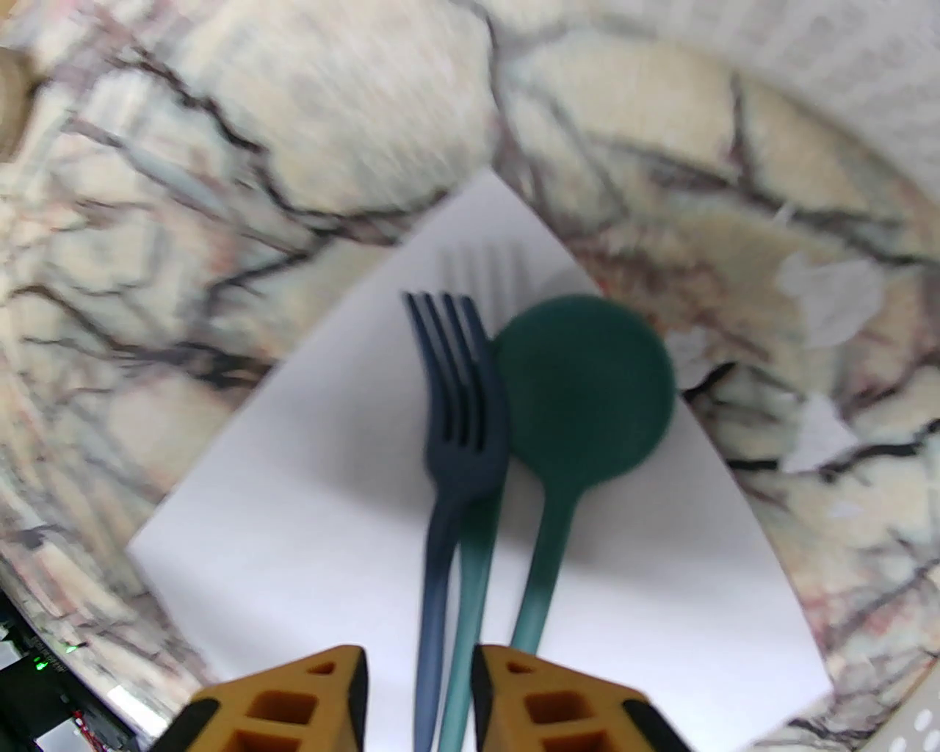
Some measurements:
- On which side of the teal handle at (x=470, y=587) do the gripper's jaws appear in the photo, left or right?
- Left.
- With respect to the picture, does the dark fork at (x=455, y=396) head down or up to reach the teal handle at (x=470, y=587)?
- Down.
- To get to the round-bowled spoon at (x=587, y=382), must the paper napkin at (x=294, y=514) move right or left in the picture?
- Right.
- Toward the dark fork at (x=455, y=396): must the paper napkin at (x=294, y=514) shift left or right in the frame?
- Right.
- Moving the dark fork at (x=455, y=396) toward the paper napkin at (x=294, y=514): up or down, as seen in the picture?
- Down.
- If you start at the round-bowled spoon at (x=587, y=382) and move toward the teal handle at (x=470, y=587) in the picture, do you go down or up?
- Down.
